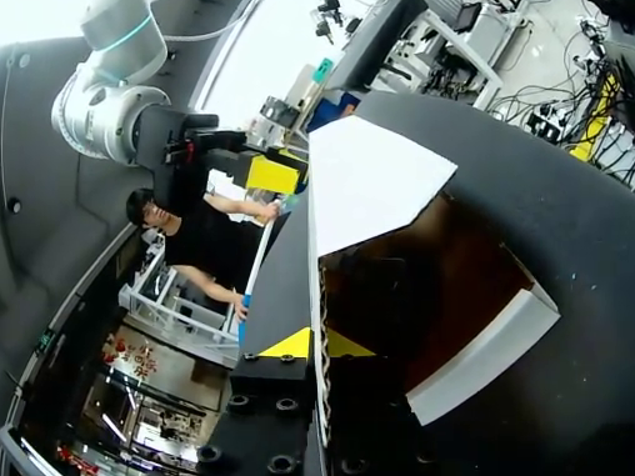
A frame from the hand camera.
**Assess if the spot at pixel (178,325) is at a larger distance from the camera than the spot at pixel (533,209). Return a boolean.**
True

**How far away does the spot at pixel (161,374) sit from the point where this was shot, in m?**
Roughly 3.45 m from the viewpoint.

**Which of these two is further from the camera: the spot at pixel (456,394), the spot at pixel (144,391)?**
The spot at pixel (144,391) is farther.

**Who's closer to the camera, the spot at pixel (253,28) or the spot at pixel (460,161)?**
The spot at pixel (460,161) sits closer.

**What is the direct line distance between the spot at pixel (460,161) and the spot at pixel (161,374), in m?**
About 4.88 m, straight-line.

